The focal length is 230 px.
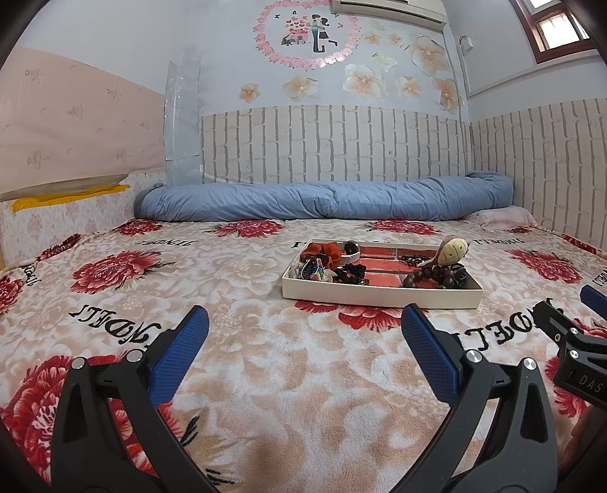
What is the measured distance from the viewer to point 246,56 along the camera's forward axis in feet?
3.781

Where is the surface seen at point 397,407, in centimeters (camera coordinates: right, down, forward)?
(8.2, 14.6, 15.6)

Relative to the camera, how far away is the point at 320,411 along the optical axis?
16.2 cm

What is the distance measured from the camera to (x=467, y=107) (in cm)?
116.6

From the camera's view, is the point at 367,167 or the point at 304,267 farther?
the point at 367,167

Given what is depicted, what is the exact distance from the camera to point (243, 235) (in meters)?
0.741

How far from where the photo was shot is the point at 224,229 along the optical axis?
0.837m

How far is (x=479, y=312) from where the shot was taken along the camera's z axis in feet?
0.928

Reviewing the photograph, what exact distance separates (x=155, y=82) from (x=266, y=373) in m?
1.606

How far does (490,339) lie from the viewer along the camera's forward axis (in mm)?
218

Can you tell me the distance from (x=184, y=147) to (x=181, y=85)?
1.540 ft

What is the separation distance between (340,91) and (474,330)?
1.424 m

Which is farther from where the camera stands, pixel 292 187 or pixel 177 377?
pixel 292 187

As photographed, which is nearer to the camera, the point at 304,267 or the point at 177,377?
the point at 177,377

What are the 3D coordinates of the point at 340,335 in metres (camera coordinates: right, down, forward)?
(0.046, 0.117, 0.273)

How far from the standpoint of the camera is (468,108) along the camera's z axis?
116.7cm

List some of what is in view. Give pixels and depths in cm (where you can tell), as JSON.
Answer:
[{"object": "floral blanket", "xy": [266, 379], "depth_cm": 20.1}, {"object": "pineapple-shaped plush", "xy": [453, 251], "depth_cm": 33.6}, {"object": "red fabric bow", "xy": [326, 250], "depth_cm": 45.7}, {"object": "shallow white tray", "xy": [381, 295], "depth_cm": 32.4}, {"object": "white band", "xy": [351, 253]}, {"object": "black scrunchie", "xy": [351, 274], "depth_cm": 42.8}]

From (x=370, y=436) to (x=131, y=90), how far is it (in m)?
1.513
